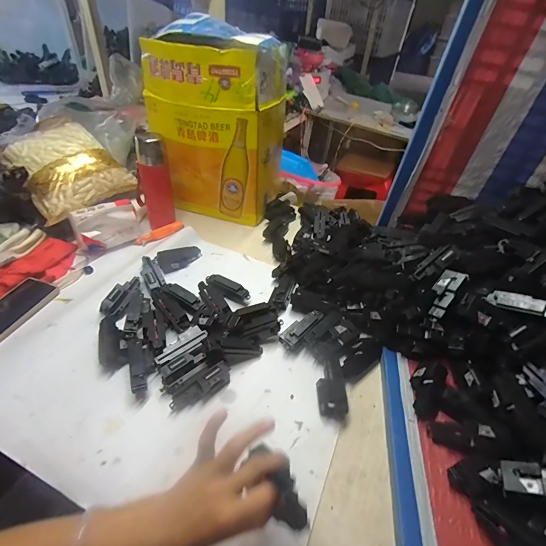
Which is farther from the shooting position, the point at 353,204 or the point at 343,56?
the point at 343,56

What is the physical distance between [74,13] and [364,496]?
259.9cm

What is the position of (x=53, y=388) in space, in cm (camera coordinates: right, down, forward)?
(-34.0, 17.9, 49.8)

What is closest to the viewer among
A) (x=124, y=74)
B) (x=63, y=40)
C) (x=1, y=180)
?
(x=1, y=180)

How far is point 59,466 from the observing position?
42.6 cm

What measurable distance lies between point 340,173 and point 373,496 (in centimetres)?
162.3

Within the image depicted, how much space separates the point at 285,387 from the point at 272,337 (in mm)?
98

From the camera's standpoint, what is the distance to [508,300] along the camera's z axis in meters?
0.500

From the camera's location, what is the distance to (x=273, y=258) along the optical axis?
2.615 feet

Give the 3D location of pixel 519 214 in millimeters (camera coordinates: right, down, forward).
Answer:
(482, -114, 630)

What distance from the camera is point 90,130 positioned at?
32.82 inches

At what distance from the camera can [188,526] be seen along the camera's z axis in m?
0.287

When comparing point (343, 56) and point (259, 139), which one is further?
point (343, 56)

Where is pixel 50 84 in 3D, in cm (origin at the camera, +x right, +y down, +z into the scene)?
(-113.6, -96.2, 164.4)

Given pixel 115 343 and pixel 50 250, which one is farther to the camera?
pixel 50 250

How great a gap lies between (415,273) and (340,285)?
14.2cm

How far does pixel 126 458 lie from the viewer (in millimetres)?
443

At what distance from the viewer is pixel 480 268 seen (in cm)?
58.2

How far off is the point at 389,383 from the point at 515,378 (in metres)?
0.176

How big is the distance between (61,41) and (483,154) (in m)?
2.658

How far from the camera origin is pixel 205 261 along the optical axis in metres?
0.770

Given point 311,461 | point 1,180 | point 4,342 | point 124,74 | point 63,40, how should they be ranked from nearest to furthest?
1. point 311,461
2. point 4,342
3. point 1,180
4. point 124,74
5. point 63,40

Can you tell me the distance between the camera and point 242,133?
736 mm
